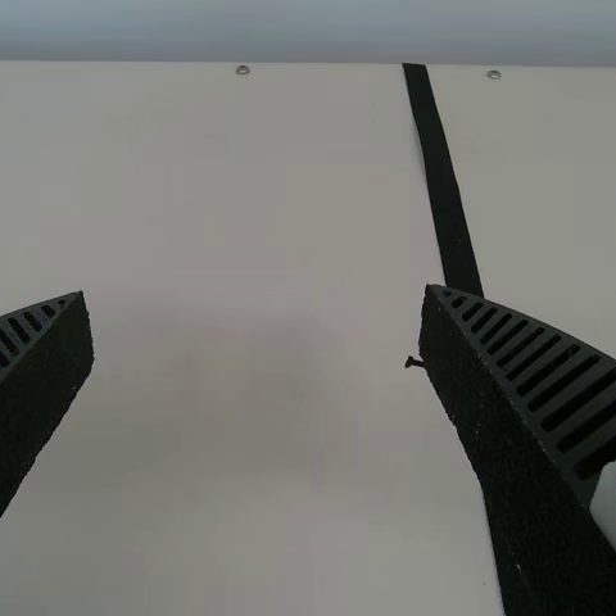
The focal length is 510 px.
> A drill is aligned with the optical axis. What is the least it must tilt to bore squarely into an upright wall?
53°
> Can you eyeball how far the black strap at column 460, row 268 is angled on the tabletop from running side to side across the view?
89°
